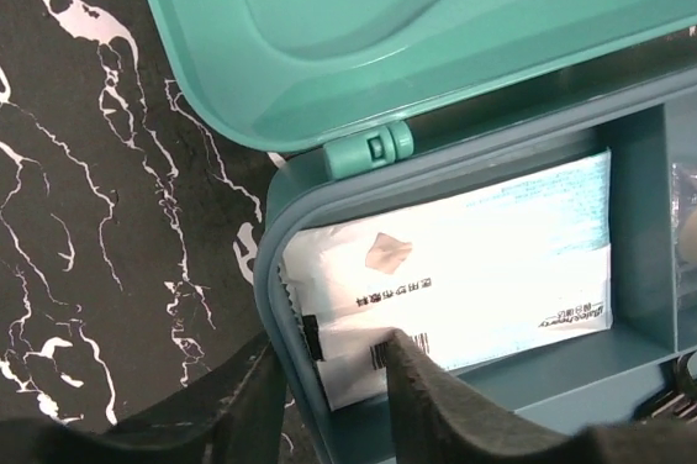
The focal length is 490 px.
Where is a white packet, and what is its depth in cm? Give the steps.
Pixel: (474, 273)
Edges: (306, 324), (609, 234)
Span in the image = sqrt((609 - 306)^2 + (324 - 234)^2) = 316 px
True span: about 9.4 cm
Distance from the camera = focal length * true span / span in the image = 490 * 9.4 / 316 = 14.6 cm
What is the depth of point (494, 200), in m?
0.133
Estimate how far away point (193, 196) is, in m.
0.227
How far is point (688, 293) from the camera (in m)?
0.152
